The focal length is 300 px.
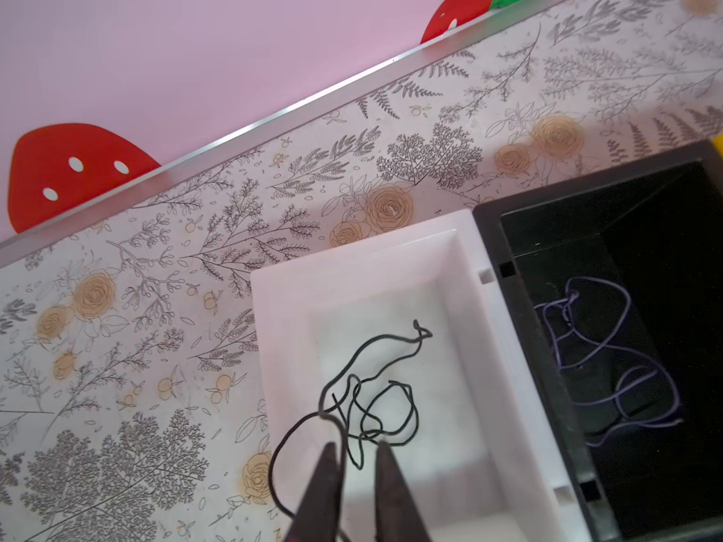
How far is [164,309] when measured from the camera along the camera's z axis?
24.1 centimetres

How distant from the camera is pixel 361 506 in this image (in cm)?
18.7

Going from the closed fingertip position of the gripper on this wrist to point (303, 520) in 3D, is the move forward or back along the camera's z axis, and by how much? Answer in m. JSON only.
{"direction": "back", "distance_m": 0.029}

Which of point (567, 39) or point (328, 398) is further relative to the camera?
point (567, 39)

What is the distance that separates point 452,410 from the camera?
19.5cm

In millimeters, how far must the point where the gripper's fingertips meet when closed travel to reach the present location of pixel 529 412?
79

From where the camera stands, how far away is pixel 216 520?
0.20 m

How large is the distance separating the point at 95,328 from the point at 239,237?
13.4 cm

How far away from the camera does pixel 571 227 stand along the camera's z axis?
0.19m

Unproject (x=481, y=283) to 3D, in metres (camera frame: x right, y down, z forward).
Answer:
(0.057, 0.006, 0.143)

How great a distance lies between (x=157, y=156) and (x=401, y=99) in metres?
0.23

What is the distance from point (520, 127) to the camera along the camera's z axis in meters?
0.25

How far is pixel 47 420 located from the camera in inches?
8.95

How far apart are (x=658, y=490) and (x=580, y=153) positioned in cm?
20.9

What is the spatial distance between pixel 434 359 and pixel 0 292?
37.4 centimetres

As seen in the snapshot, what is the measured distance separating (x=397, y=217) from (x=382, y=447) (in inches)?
6.90

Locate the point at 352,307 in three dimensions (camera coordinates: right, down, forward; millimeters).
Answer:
(-7, 26, 223)

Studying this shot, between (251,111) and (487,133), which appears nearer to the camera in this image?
(487,133)

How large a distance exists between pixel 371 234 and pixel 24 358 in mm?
297

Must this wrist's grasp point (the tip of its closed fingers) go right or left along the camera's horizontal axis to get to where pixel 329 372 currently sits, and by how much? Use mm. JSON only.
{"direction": "left", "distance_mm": 23}

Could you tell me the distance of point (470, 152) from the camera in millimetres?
247

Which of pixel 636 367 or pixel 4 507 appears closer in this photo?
pixel 636 367

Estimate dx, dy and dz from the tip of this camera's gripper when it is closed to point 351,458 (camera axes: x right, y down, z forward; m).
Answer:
(-0.007, 0.062, 0.102)

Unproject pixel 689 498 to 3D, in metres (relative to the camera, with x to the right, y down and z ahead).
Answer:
(0.166, 0.107, 0.150)

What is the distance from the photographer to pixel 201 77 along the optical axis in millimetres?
244
